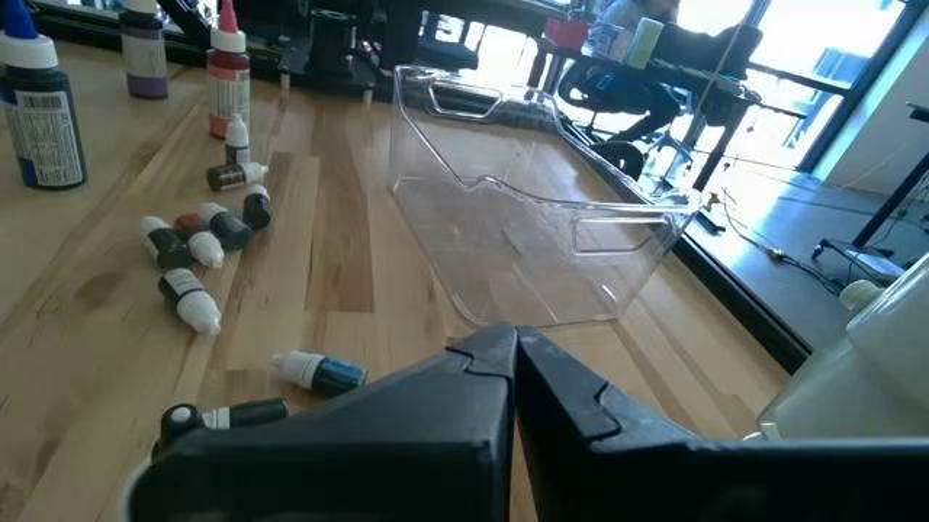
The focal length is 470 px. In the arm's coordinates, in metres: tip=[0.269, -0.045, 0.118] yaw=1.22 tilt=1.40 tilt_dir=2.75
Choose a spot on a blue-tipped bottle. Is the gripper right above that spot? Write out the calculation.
Blue-tipped bottle: at (34, 80)
Spot straight below the gripper: below the image
Offset right in the image ≈ -0.276 m
Offset up in the image ≈ 0.216 m
Image right, in the arm's axes = (cos(yaw), sin(yaw)) = (cos(1.22), sin(1.22)) = (0.344, 0.939)
Image up, in the arm's axes = (-sin(yaw), cos(yaw)) = (-0.939, 0.344)
Move = offset right × image right + offset up × image up = -0.276 × (0.344, 0.939) + 0.216 × (-0.939, 0.344) = (-0.298, -0.185) m
New position = tip + move = (0.269, -0.045) + (-0.298, -0.185) = (-0.029, -0.230) m
Length of the move = √((-0.298)² + (-0.185)²) = 0.351 m
Lined up (within 0.02 m)? 0.351 ≥ 0.02, so no
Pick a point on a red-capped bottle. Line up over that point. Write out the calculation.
Red-capped bottle: at (227, 57)
Spot straight below the gripper: below the image
Offset right in the image ≈ -0.227 m
Offset up in the image ≈ 0.363 m
Image right, in the arm's axes = (cos(yaw), sin(yaw)) = (cos(1.22), sin(1.22)) = (0.344, 0.939)
Image up, in the arm's axes = (-sin(yaw), cos(yaw)) = (-0.939, 0.344)
Move = offset right × image right + offset up × image up = -0.227 × (0.344, 0.939) + 0.363 × (-0.939, 0.344) = (-0.419, -0.088) m
New position = tip + move = (0.269, -0.045) + (-0.419, -0.088) = (-0.150, -0.133) m
Length of the move = √((-0.419)² + (-0.088)²) = 0.428 m
Lined up before moving (within 0.02 m)? 0.428 ≥ 0.02, so no
